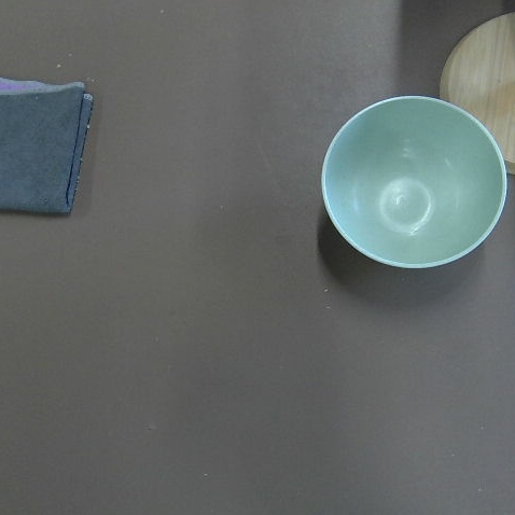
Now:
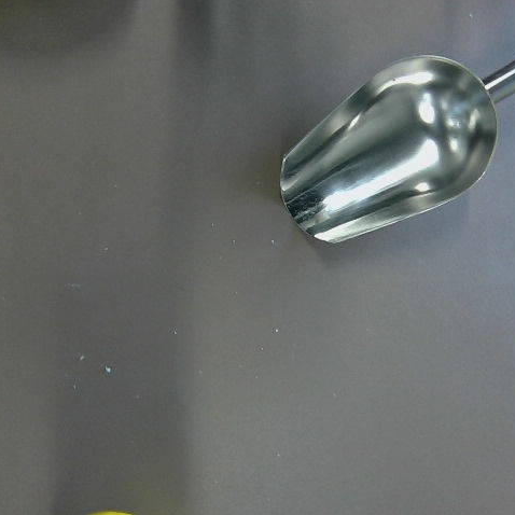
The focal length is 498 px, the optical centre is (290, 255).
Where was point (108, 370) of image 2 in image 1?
out of view
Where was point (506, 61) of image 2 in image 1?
out of view
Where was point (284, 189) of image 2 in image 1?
out of view
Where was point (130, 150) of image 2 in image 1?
[493, 396]
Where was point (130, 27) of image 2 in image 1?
[481, 284]
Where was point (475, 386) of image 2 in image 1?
out of view
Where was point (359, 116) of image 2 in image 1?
out of view
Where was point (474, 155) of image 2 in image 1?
out of view
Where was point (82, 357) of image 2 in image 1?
out of view
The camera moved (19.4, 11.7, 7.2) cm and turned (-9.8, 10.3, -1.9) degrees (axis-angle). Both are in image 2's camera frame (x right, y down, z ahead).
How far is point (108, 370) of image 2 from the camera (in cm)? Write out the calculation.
Same point in image 1: out of view, so can't triangulate
Depth: about 34.1 cm
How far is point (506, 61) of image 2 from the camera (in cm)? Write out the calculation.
Same point in image 1: out of view, so can't triangulate
Depth: about 37.2 cm
